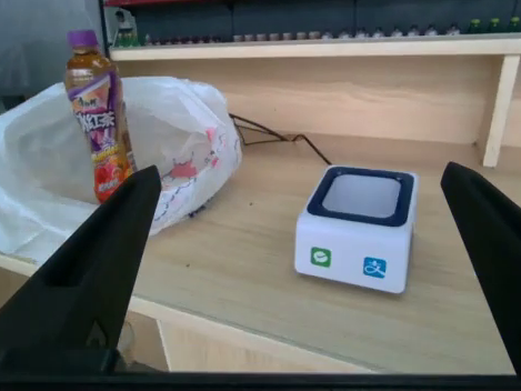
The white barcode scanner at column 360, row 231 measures 0.092 metres across.
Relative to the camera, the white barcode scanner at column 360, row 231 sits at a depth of 0.287 metres.
